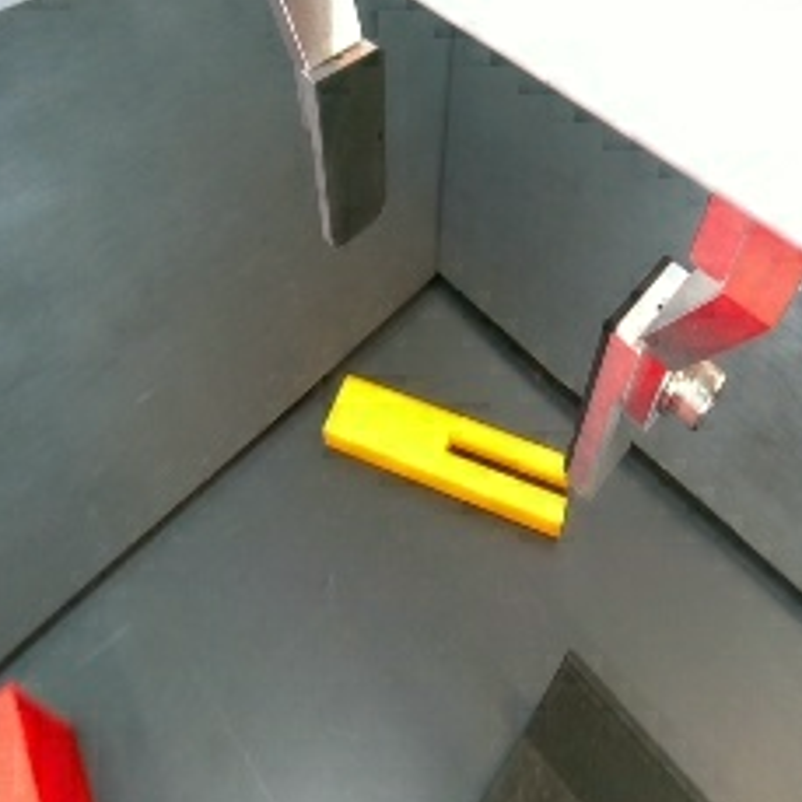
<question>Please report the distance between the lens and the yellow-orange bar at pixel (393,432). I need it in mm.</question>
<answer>Around 339 mm</answer>
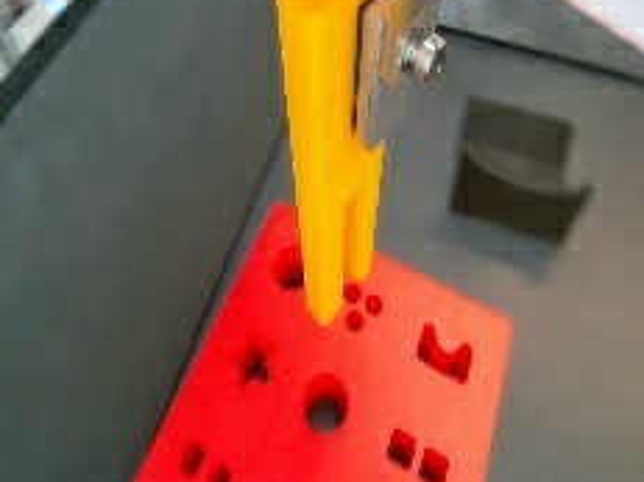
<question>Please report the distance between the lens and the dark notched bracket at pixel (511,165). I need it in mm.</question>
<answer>Around 497 mm</answer>
